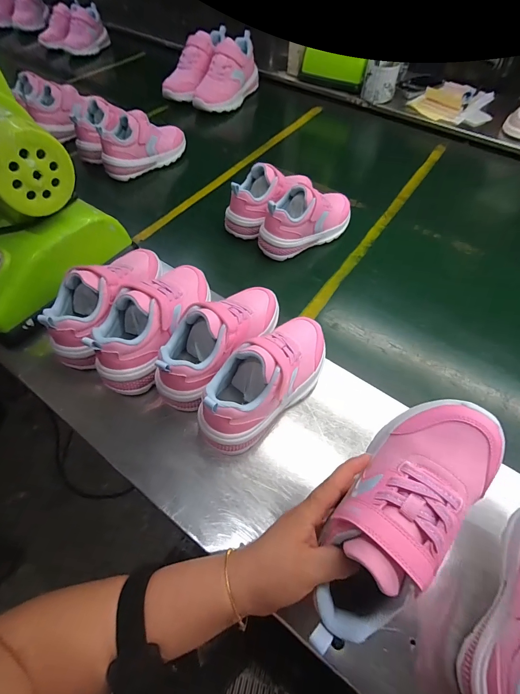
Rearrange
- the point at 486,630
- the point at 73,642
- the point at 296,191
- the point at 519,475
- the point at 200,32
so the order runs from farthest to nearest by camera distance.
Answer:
the point at 200,32
the point at 296,191
the point at 519,475
the point at 486,630
the point at 73,642

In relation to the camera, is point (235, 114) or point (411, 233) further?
point (235, 114)

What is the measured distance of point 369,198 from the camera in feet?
3.563

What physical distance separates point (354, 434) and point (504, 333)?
33.4cm

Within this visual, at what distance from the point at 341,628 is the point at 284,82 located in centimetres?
122.6

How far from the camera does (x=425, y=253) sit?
2.127 feet

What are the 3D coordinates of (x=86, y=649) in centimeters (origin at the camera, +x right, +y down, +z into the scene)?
(-12.4, 21.7, 23.4)

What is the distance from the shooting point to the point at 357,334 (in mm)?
492

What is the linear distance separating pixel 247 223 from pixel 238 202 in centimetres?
3.7

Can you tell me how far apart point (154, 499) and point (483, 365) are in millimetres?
484

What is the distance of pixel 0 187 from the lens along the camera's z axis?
1.171 ft

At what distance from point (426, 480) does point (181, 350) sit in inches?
11.34

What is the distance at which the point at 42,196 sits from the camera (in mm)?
401

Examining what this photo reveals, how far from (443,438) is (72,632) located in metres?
0.309

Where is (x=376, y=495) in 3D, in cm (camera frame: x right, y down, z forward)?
(8.6, 11.0, 24.0)

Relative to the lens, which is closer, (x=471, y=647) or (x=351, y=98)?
(x=471, y=647)

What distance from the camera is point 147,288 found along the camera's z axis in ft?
1.287

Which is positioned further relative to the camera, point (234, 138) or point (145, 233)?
point (234, 138)

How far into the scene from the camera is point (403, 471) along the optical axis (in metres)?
0.246

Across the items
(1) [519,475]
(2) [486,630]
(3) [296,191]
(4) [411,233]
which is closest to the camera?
(2) [486,630]

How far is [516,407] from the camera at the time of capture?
0.437 m

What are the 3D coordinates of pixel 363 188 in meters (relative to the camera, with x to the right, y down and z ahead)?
(0.342, -0.522, 1.076)

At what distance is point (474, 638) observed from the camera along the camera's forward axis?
10.74 inches
